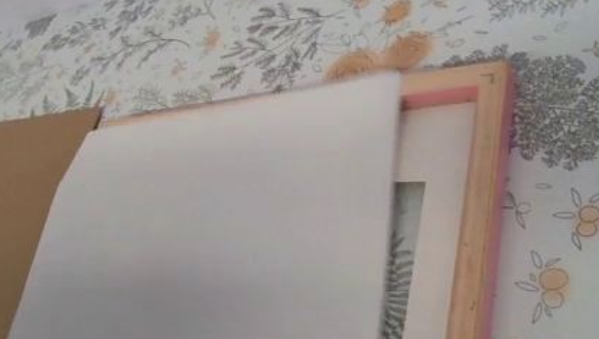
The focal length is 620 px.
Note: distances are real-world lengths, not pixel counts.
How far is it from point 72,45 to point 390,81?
0.401 metres

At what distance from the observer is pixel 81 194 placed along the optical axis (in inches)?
20.22

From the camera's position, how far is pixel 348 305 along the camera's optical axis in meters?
0.346

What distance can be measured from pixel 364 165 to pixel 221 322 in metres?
0.132

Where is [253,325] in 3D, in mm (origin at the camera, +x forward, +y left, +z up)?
(370, 28, -95)

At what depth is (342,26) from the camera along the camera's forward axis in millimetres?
463

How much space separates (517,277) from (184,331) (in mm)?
207

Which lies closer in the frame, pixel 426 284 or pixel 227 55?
pixel 426 284

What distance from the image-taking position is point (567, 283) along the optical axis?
298 mm

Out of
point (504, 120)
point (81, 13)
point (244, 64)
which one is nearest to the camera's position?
point (504, 120)

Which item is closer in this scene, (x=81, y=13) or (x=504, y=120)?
(x=504, y=120)

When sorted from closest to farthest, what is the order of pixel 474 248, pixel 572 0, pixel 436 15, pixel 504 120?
pixel 474 248 < pixel 504 120 < pixel 572 0 < pixel 436 15

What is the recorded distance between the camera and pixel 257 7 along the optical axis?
525 millimetres

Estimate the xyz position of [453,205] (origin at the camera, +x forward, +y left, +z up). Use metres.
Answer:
(0.343, -0.083, -0.020)

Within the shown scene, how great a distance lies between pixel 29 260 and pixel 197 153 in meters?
0.186

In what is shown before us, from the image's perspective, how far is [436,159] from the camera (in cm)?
35.8

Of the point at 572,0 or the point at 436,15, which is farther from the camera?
the point at 436,15

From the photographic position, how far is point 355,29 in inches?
17.91

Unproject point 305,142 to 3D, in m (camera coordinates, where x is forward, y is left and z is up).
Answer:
(0.419, -0.003, 0.018)

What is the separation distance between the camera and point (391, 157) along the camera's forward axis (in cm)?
37.7

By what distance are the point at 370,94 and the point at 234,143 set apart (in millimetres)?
105

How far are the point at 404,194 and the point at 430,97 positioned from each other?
58 millimetres

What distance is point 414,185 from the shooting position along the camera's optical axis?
36.3 cm
